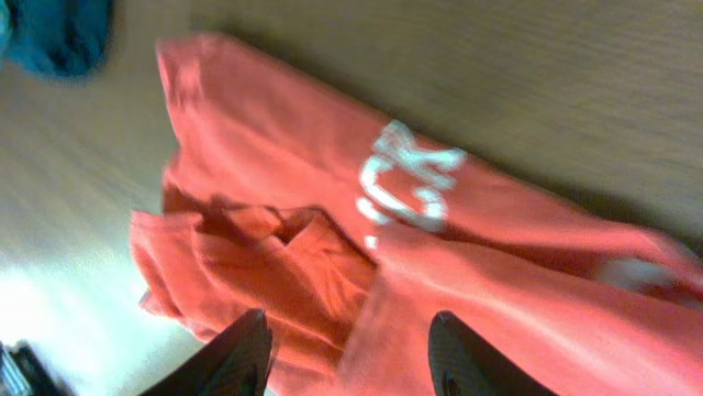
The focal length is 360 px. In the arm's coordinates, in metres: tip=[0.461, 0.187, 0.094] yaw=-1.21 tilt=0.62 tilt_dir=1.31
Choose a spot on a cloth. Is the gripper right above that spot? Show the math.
Cloth: at (289, 147)
Going straight down, the gripper lands at: (422, 271)
Gap right in the picture: about -0.069 m
Gap up in the picture: about 0.052 m
Picture right, in the arm's axes = (cos(yaw), sin(yaw)) = (cos(-1.21), sin(-1.21)) = (0.353, -0.936)
Picture up, in the arm's axes = (-sin(yaw), cos(yaw)) = (0.936, 0.353)
Move = gap right * picture right + gap up * picture up = -0.069 * (0.353, -0.936) + 0.052 * (0.936, 0.353) = (0.024, 0.083) m
Goal = tip + move = (0.461, 0.187) + (0.024, 0.083) = (0.485, 0.270) m
Length of the move = sqrt(0.024^2 + 0.083^2) = 0.086 m
Lined up (within 0.02 m)? 0.086 >= 0.02, so no
